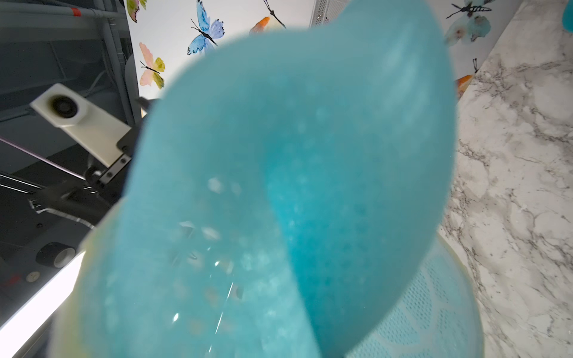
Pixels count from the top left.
**How far is pixel (266, 26) from me, looking through this camera? Answer in metres. Answer in JSON.**
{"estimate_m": 0.54}

**what is distance of pixel (180, 30) to the camera
Answer in metres. Answer in JSON.**
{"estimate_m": 0.58}

**How much distance separates the camera from pixel (286, 293)? Answer in metres. Answer in JSON.**
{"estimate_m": 0.07}

**How far does pixel (111, 161) sit from pixel (180, 30)? Answer in metres. Answer in JSON.**
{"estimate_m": 0.54}

**How far away from the viewer does pixel (139, 71) sit? Answer in metres. Answer in JSON.**
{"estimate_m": 0.65}

**For this image, determine the depth of pixel (111, 161). Answer in metres. Answer in JSON.**
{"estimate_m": 0.22}

